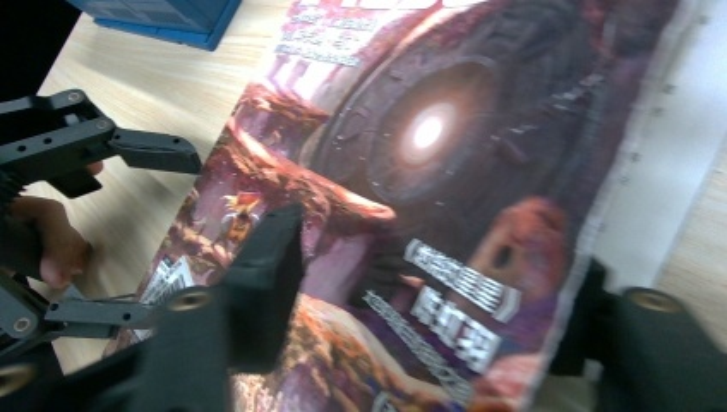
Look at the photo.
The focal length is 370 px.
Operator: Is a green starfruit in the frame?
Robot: Nope
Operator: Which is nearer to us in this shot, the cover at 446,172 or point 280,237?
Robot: point 280,237
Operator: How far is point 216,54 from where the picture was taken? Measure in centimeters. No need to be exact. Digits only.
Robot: 23
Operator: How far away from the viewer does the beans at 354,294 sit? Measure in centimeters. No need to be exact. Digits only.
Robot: Not in this picture
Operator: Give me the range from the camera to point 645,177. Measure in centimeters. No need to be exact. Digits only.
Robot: 10
